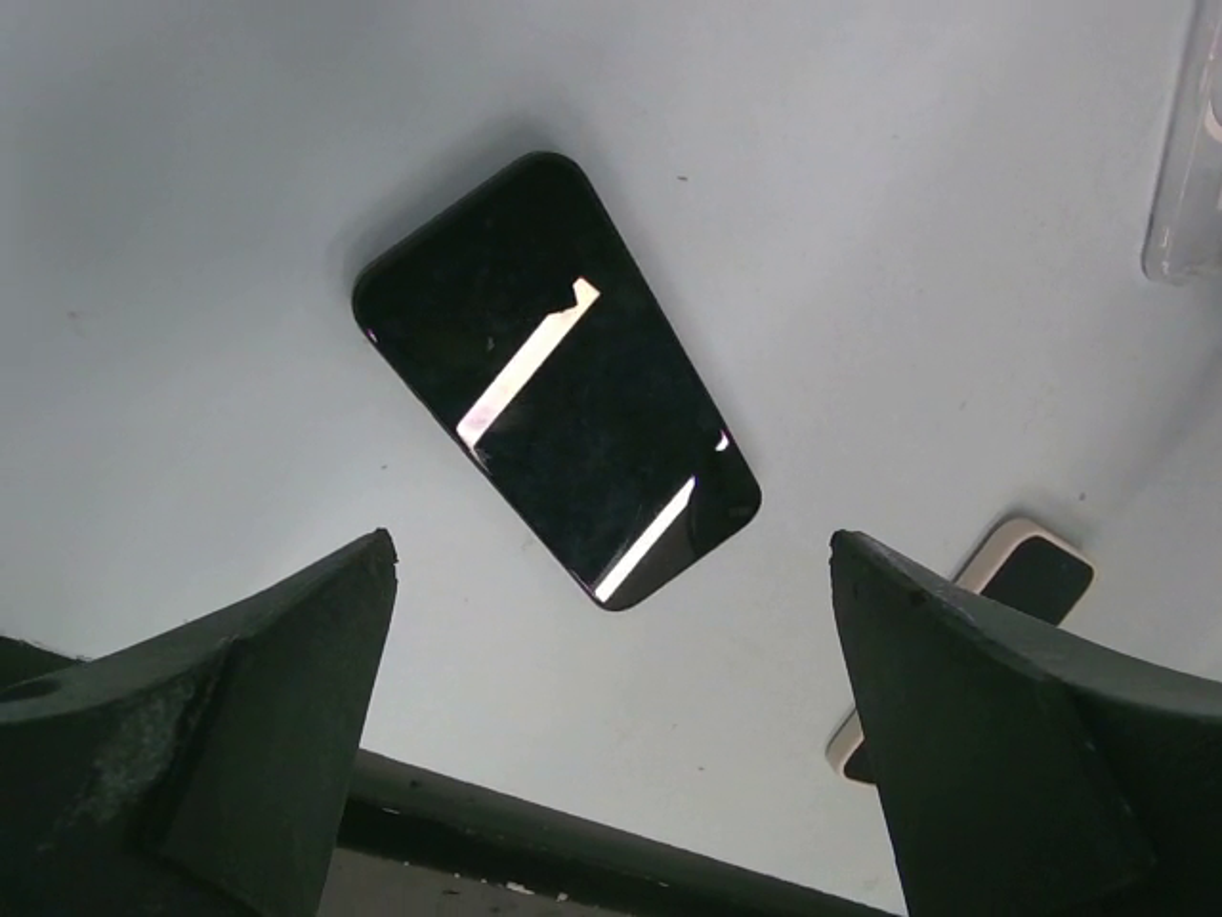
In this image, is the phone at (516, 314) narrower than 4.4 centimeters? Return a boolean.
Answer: False
